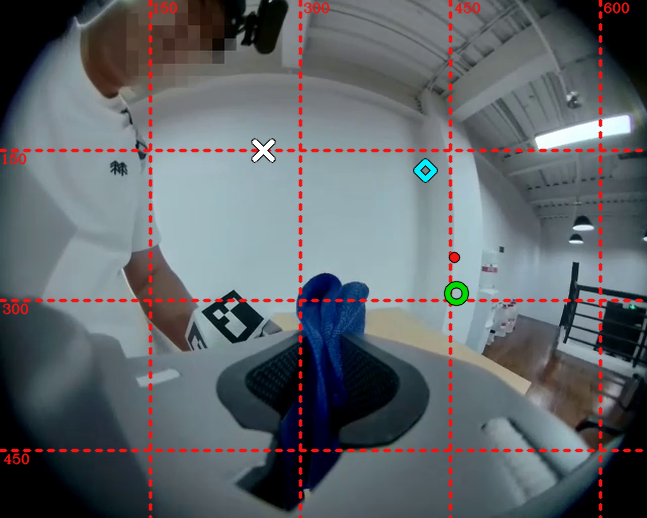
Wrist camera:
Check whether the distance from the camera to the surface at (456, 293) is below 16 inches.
No
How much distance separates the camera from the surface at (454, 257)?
38.3 inches
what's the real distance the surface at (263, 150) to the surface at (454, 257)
64.1 inches
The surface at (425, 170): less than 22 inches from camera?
No
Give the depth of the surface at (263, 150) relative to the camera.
36.5 inches
